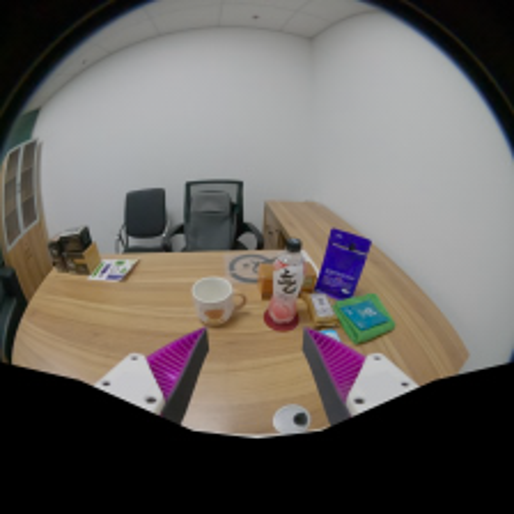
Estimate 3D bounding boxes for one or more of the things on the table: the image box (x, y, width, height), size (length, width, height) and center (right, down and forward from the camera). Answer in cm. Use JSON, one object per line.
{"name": "white mug", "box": [193, 278, 53, 48], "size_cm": [10.8, 9.5, 8.8], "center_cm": [-9.0, 11.0, 45.7]}
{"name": "small brown snack packet", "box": [303, 294, 37, 34], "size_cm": [10.9, 6.8, 3.3], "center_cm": [16.4, 13.8, 49.3]}

